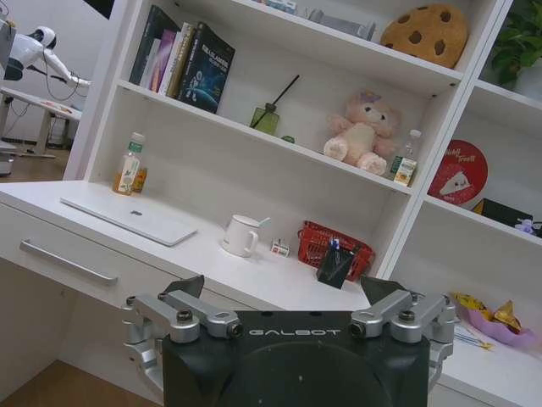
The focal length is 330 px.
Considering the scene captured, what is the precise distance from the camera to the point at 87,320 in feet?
4.059

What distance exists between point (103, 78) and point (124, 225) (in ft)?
2.475

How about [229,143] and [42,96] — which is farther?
[42,96]

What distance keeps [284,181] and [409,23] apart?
0.636 m

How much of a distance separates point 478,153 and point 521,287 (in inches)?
20.30

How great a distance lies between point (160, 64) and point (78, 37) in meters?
4.581

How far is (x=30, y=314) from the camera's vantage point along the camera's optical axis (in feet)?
3.362

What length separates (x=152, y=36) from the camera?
1034mm

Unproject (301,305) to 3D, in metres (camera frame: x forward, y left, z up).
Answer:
(0.725, -0.076, -0.217)

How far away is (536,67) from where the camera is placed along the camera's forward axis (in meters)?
0.911

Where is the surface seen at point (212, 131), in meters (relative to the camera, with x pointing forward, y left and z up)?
(1.194, 0.192, 0.272)

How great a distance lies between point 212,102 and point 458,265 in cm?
104.3

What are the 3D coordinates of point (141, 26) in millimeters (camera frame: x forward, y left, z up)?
(1004, 379, 549)

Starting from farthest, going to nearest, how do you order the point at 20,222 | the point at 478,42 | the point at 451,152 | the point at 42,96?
1. the point at 42,96
2. the point at 451,152
3. the point at 478,42
4. the point at 20,222

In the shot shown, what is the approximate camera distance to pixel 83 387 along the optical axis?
47.18 inches

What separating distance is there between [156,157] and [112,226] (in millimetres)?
545

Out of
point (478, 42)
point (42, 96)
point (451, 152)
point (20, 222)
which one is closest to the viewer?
point (20, 222)

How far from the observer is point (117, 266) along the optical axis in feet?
2.314

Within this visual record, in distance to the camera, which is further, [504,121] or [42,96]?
[42,96]

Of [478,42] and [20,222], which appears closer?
[20,222]

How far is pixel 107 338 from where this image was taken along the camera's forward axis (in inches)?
48.70

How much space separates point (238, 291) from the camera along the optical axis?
68.4 cm

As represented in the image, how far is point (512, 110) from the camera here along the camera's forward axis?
0.954 meters
